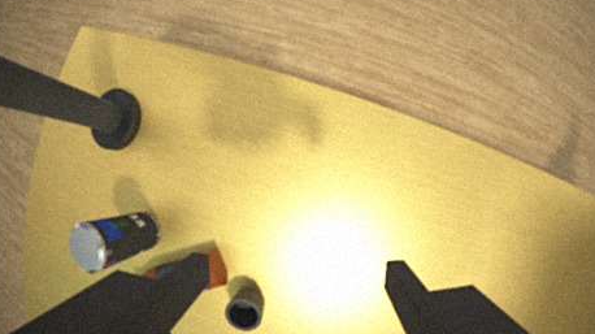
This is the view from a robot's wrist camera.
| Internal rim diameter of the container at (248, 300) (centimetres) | 4 |
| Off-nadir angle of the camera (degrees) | 2 |
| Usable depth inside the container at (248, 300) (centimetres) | 4 |
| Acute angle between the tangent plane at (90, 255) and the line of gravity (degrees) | 90 |
